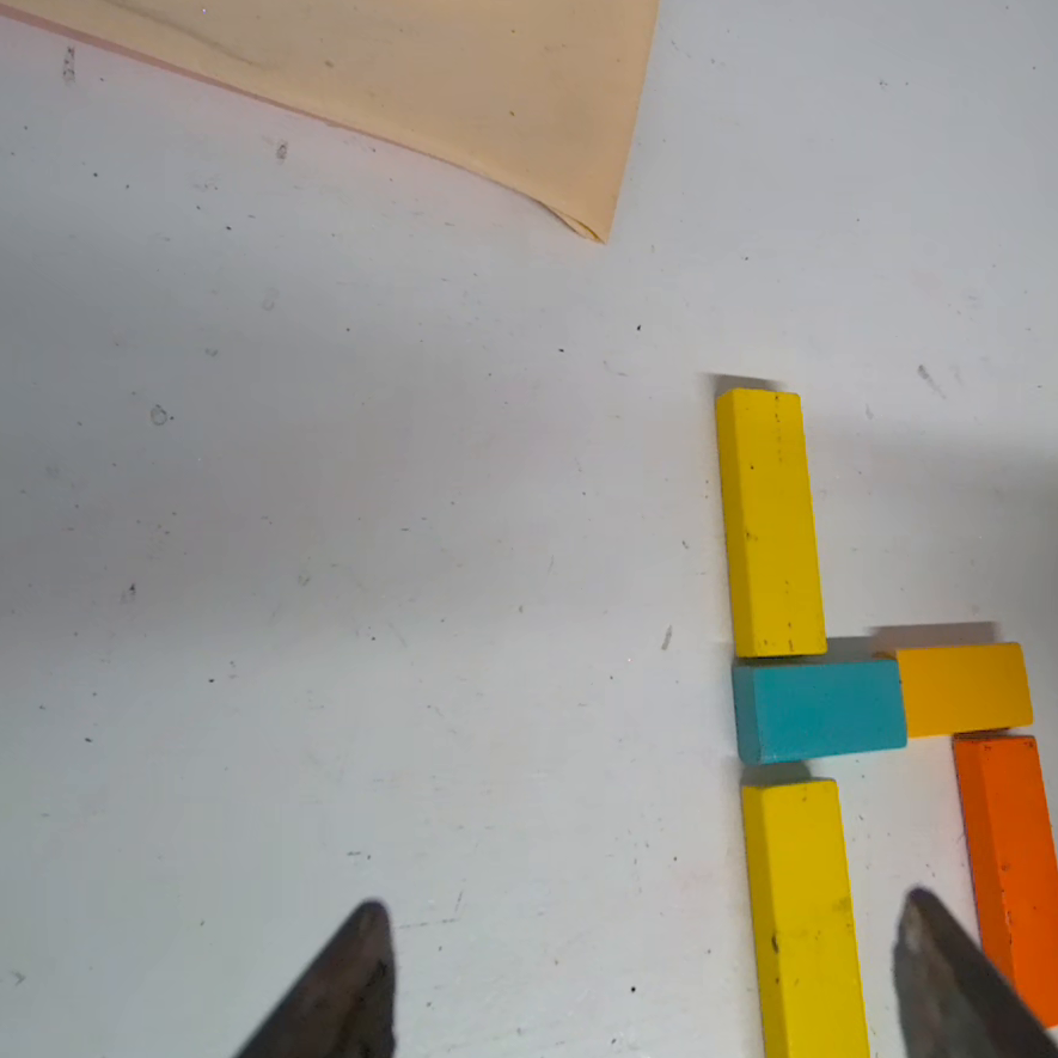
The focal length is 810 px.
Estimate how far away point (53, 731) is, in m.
0.21
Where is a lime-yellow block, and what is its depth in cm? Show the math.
Location: (799, 868)
Endpoints: (757, 962), (857, 952)
Size in the image = √((857 − 757)² + (962 − 952)²) = 100 px
Actual size ≈ 3.2 cm
Depth = focal length × actual size / size in the image = 810 × 3.2 / 100 = 25.9 cm
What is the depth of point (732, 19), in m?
0.36
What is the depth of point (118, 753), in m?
0.21
